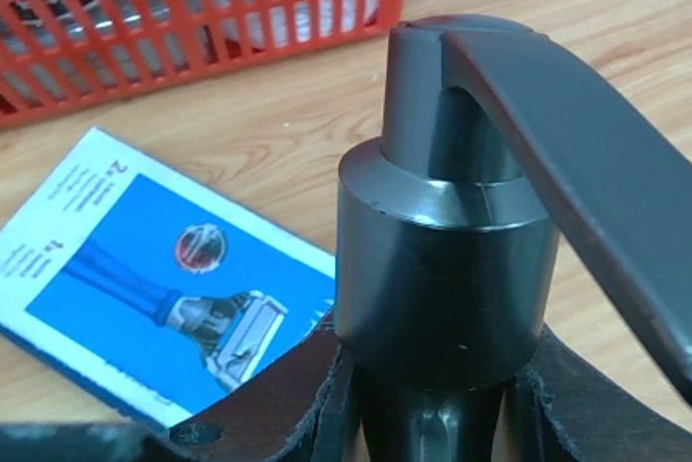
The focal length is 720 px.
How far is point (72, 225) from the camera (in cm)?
37.3
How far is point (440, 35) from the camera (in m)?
0.087
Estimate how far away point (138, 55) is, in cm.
40.2
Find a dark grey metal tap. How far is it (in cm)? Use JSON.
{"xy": [518, 155], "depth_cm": 6.9}
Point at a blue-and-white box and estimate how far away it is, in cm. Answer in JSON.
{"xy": [156, 291], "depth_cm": 36.1}
